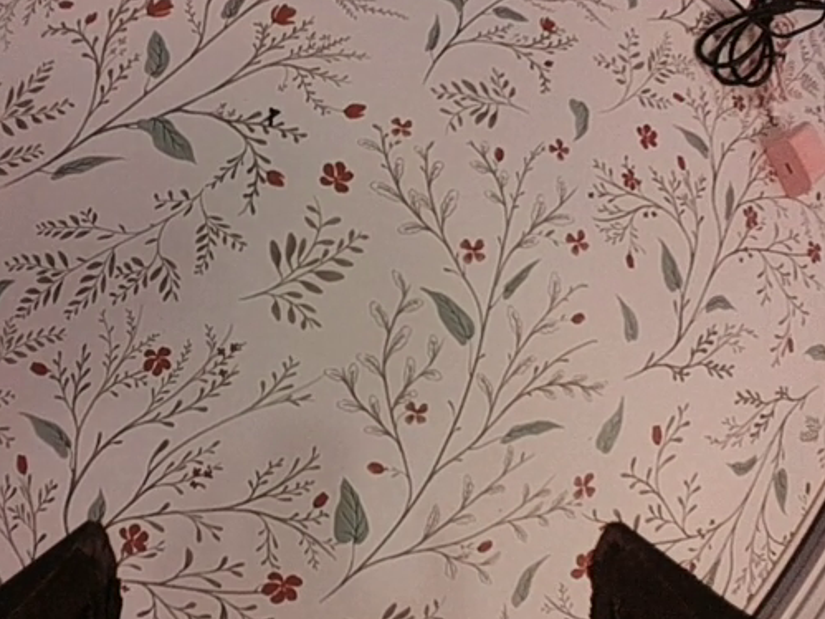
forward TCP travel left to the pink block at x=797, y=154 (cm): 24.4
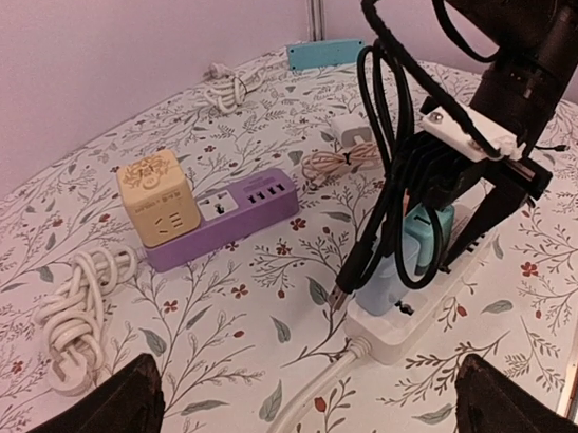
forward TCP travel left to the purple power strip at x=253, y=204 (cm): 24.0
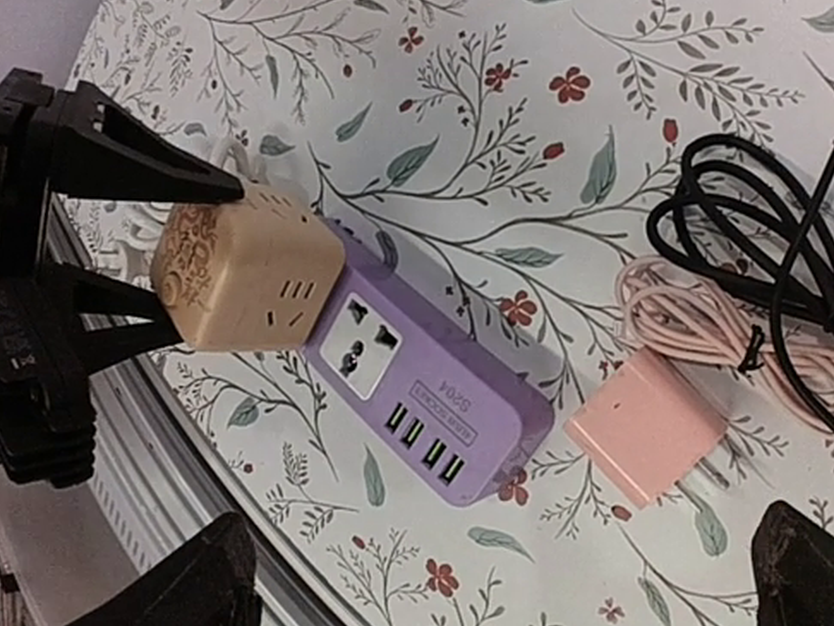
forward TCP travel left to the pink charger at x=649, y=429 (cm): 7.8
